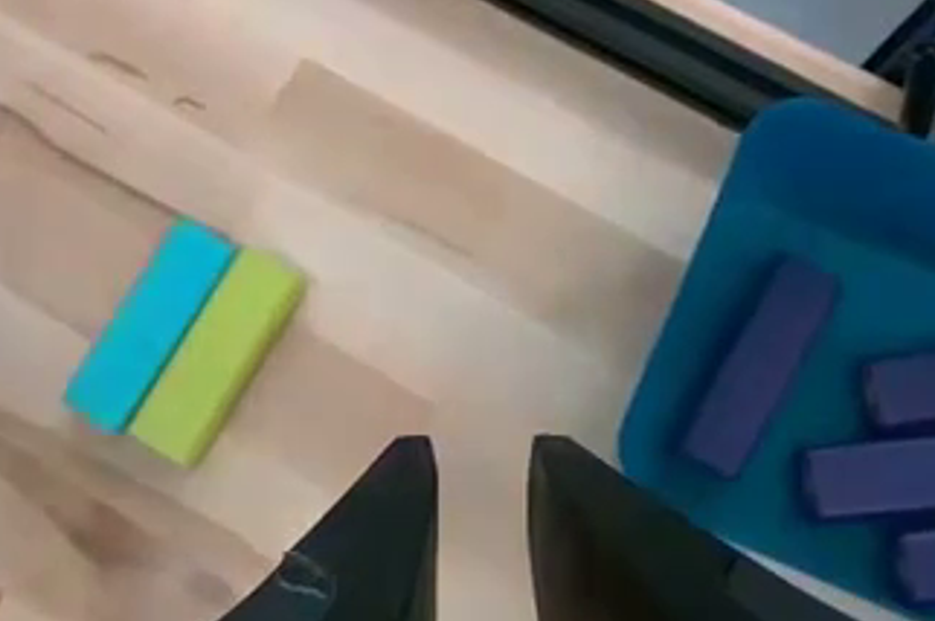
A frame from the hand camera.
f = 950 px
Operator: Swiping on a touchscreen showing this image from the purple block seen at <794, 311> straight over to the yellow-green block seen at <230, 335>, would the swipe go left or right?
Robot: left
Operator: Cutting a strip off one side of this photo to lose the yellow-green block seen at <230, 335> but keep the purple block seen at <794, 311>, which side should I cut, left or right?
Robot: left
